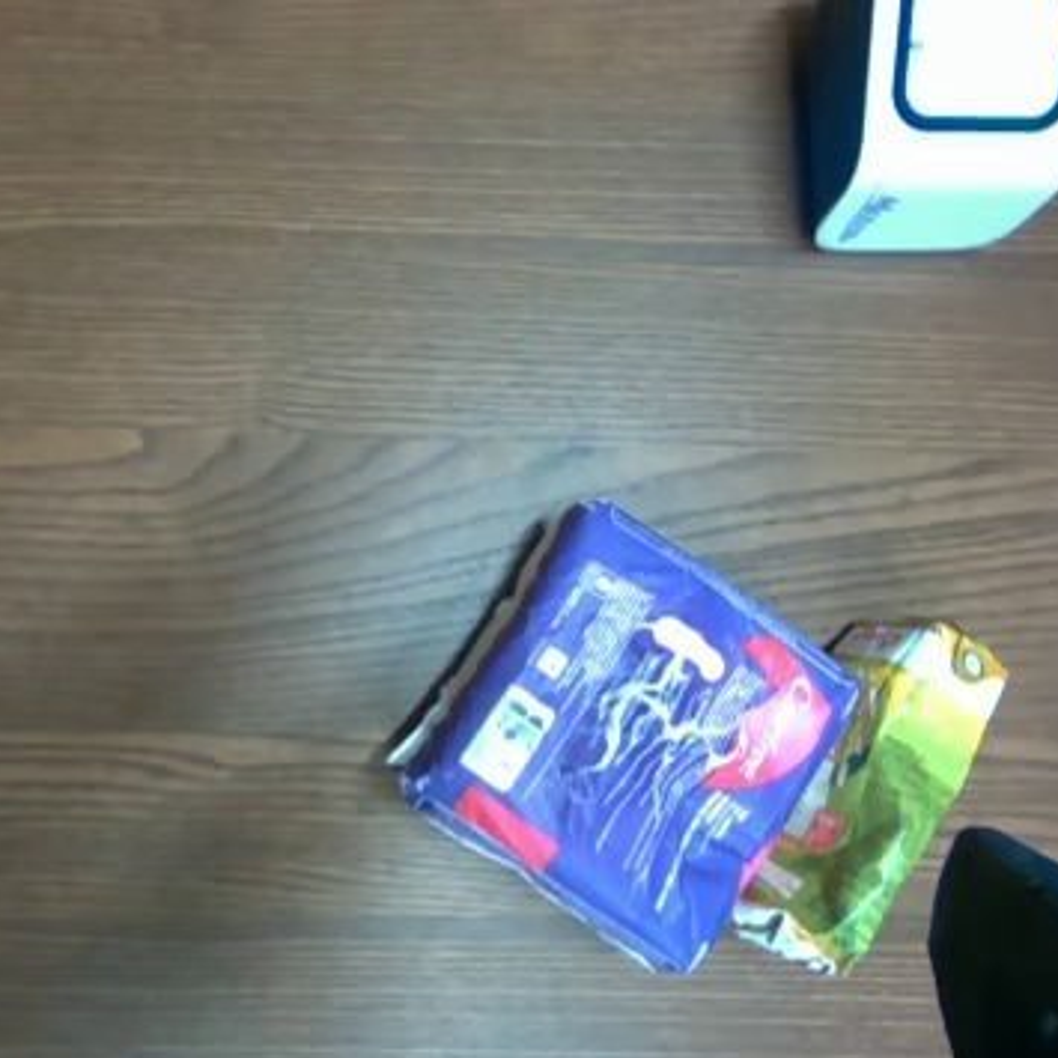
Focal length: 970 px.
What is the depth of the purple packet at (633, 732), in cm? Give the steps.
True span ≈ 12.4 cm
Edges: (533, 879), (731, 589)
Span in the image = sqrt((731 - 533)^2 + (879 - 589)^2) = 351 px
Distance from the camera = focal length * true span / span in the image = 970 * 12.4 / 351 = 34.3 cm
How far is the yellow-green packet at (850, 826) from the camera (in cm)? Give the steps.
True span ≈ 13.4 cm
Edges: (793, 961), (936, 624)
Span in the image = sqrt((936 - 793)^2 + (961 - 624)^2) = 366 px
Distance from the camera = focal length * true span / span in the image = 970 * 13.4 / 366 = 35.5 cm
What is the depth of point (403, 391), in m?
0.410
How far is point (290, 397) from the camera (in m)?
0.407
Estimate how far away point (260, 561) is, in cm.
39.8
